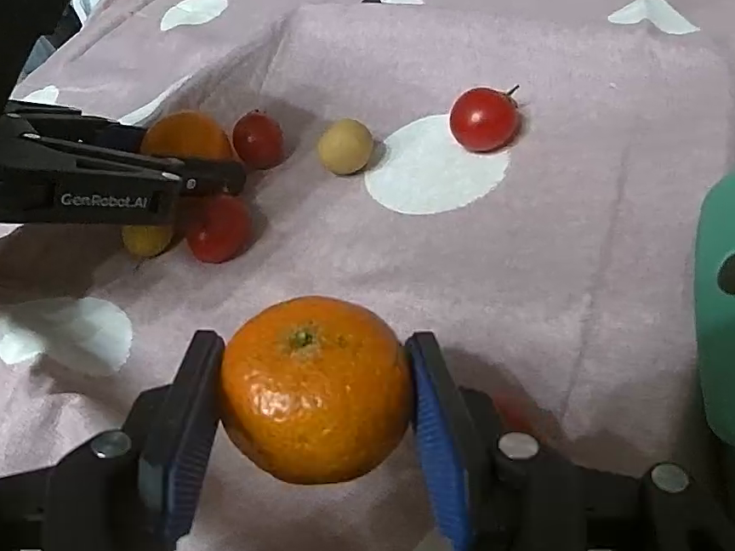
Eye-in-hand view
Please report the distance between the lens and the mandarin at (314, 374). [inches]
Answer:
Close to 3.8in.
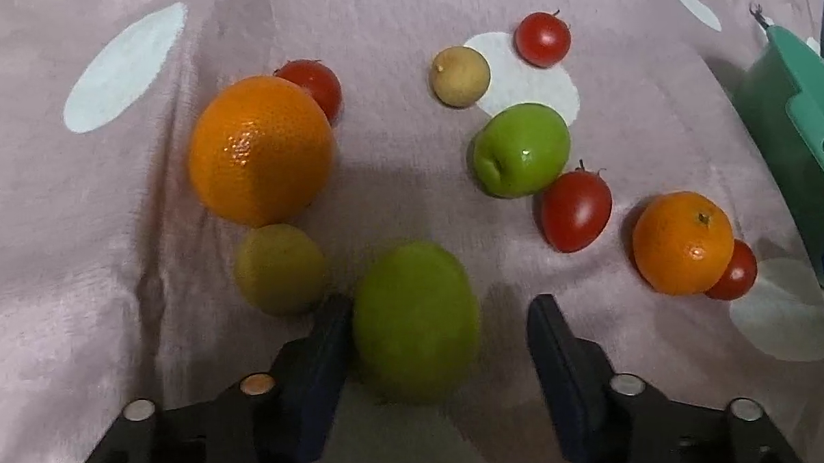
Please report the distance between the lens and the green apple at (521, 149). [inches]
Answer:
Close to 5.8in.
